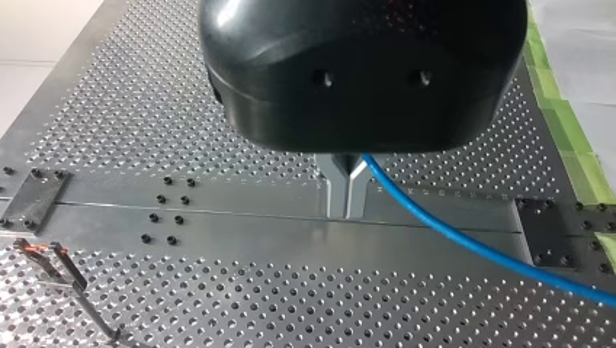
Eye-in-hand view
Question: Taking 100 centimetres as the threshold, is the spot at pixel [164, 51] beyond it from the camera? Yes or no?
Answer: no

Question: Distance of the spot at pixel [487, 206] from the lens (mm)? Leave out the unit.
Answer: 561

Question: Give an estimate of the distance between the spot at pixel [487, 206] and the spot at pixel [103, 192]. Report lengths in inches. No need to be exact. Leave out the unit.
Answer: 19

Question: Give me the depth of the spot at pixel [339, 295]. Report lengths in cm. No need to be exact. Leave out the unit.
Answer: 48

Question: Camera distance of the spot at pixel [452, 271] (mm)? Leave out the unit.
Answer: 499

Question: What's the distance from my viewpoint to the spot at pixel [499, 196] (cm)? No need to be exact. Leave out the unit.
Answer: 57

